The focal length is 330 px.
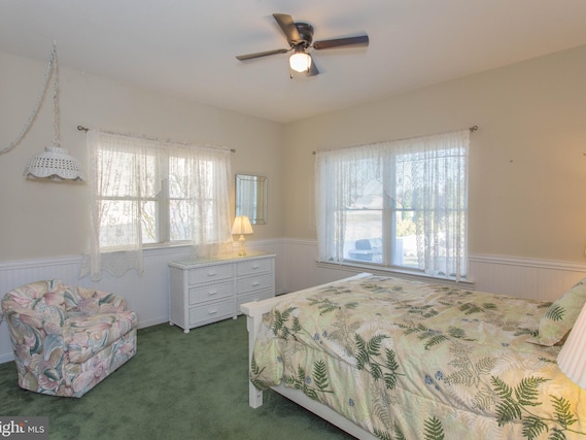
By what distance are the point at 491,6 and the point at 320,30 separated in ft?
3.76

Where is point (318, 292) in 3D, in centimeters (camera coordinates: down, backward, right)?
(55, -249, 20)

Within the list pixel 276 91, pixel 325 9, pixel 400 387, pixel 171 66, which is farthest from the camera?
pixel 276 91

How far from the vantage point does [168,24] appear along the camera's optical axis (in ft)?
7.92

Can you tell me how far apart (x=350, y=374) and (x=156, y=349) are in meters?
2.19

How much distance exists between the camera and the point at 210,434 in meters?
2.01

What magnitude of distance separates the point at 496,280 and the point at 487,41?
2.10 m

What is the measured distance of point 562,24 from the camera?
90.1 inches

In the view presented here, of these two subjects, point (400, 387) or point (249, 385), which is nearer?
point (400, 387)

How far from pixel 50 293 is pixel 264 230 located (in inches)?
104

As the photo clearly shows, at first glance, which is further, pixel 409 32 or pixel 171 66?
pixel 171 66

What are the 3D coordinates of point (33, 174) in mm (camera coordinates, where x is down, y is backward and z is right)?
(-339, -2557, -1940)

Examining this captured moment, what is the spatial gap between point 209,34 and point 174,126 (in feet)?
5.31

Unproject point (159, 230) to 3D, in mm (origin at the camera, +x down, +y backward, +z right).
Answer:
(120, -3909, -1553)

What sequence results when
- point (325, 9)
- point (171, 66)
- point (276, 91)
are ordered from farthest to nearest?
1. point (276, 91)
2. point (171, 66)
3. point (325, 9)

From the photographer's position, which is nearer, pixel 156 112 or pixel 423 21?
pixel 423 21

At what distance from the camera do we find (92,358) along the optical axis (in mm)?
2496

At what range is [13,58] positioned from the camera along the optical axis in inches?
118

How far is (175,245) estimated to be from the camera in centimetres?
398

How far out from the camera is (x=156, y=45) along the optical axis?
2.73 metres

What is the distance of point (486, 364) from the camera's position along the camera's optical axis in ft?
4.53

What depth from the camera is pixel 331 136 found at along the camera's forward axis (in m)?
4.43

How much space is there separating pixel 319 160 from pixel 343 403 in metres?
3.28
